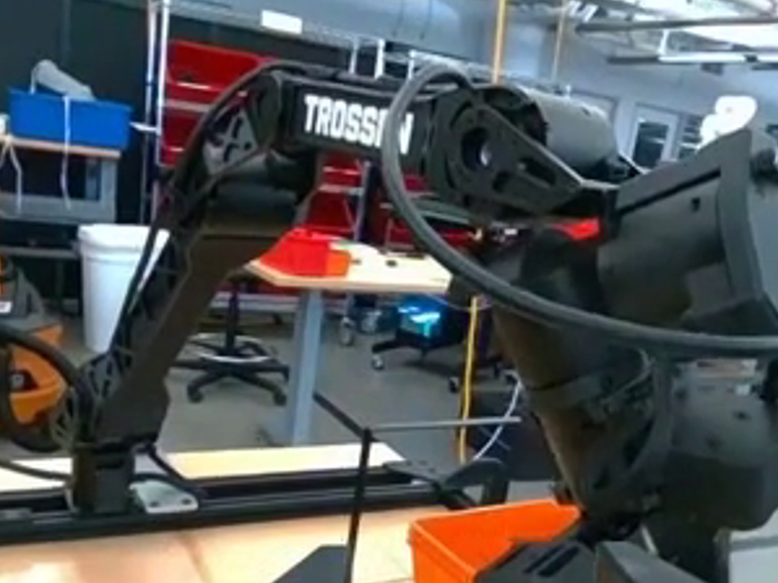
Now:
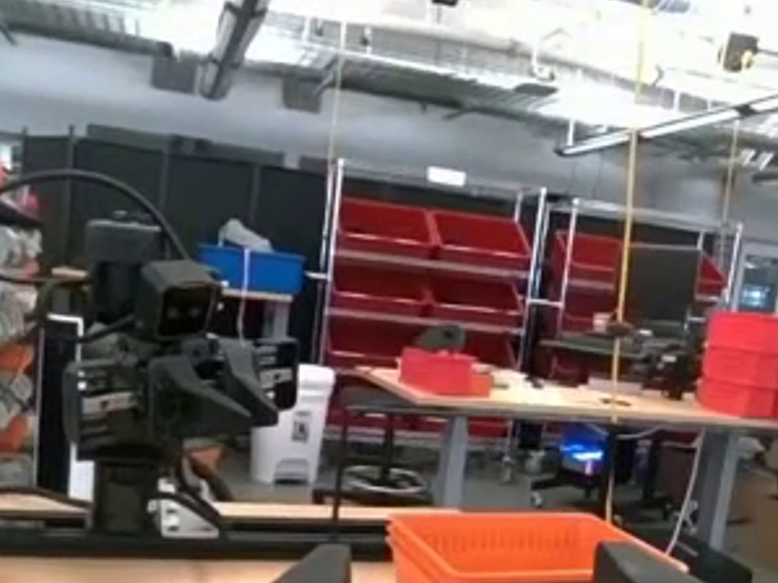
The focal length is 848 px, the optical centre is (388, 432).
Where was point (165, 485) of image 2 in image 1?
[139, 464]
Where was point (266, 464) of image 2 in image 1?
[101, 332]
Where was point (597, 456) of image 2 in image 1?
[433, 319]
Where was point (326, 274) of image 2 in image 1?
[154, 127]
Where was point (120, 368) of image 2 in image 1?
moved
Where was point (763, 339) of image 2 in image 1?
hidden
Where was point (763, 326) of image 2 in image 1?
hidden
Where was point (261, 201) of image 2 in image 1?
[73, 38]
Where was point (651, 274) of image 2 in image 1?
hidden
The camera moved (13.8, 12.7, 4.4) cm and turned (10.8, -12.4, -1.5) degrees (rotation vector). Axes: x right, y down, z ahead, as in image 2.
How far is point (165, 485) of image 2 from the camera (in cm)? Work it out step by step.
Same point in image 1: (139, 464)
Lens distortion: small
Without the rotation = (139, 464) rotated by (-10.8, 12.4, 1.5) degrees = (323, 619)
Parallax in x = 323 − 165 = 158 px
Pixels from centre = 323 − 388 = -65 px
Depth = (focal length × move right − pixels from centre × move ahead) ÷ parallax = (848 × 13.8 − (-65) × 4.4) ÷ 158 = (11702.4 − (-286)) ÷ 158 = 11988.4 ÷ 158 = 75.9 cm
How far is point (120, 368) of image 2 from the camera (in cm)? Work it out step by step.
Same point in image 1: it moved, so can't triangulate
Estimated depth ≈ 57.2 cm
